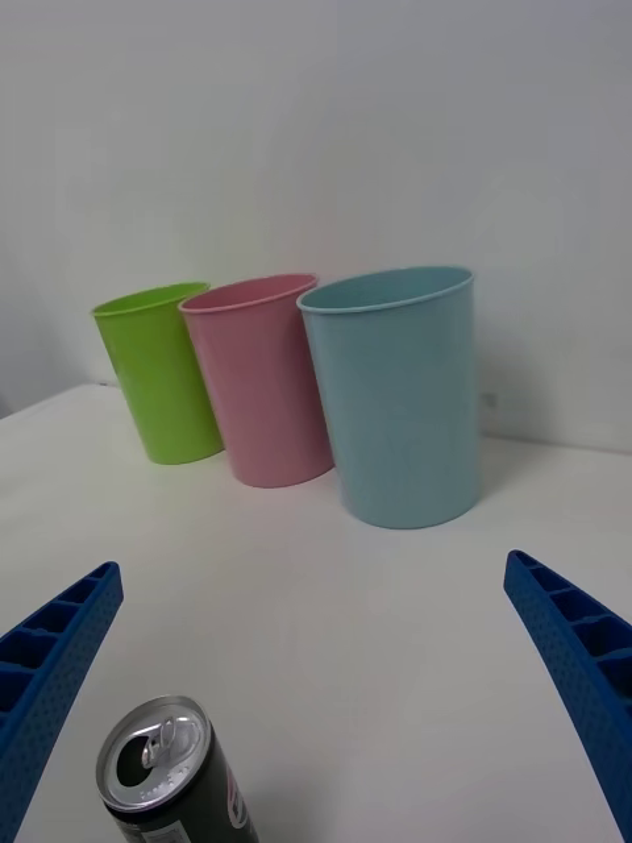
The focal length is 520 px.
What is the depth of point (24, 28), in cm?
79.7
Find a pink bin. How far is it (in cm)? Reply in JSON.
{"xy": [262, 381], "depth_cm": 56.5}
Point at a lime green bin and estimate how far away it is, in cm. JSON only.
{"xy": [159, 370], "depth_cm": 67.2}
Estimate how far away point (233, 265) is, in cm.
76.4
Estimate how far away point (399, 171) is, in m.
0.565
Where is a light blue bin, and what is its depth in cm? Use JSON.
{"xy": [399, 391], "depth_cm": 44.6}
